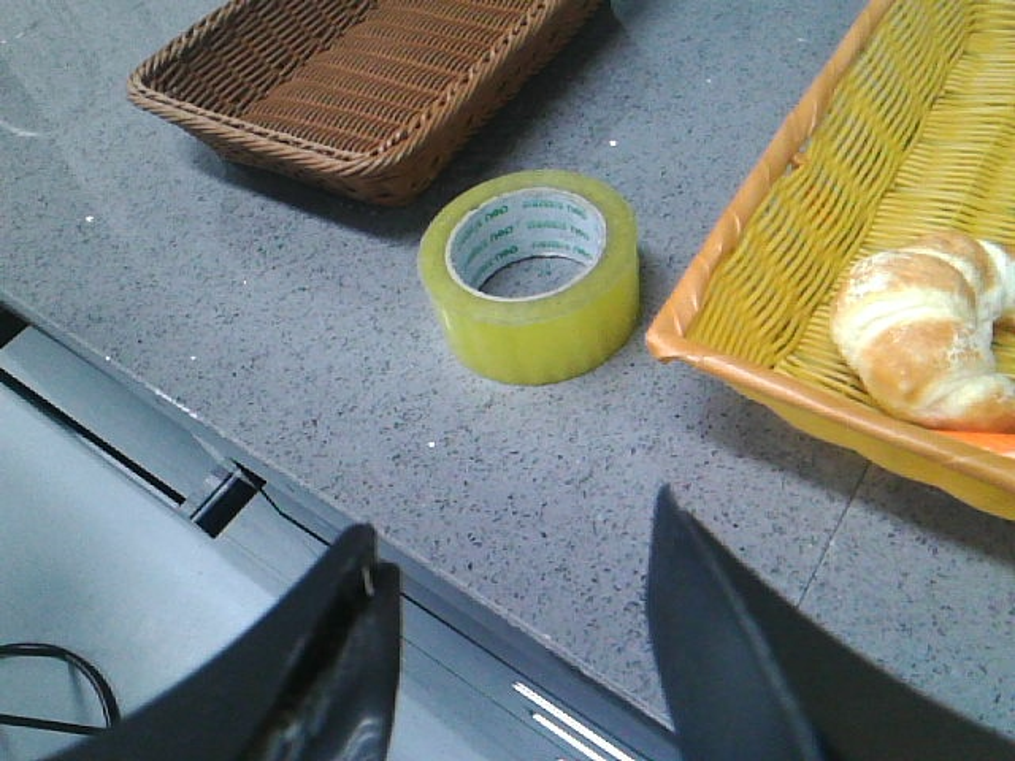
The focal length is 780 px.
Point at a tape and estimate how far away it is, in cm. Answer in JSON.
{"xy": [547, 336], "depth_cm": 36.7}
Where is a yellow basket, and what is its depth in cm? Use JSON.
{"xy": [893, 151], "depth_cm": 42.5}
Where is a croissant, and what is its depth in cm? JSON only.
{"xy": [917, 308], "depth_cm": 30.8}
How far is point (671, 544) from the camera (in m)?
0.101
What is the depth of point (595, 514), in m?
0.345
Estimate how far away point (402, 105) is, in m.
0.550
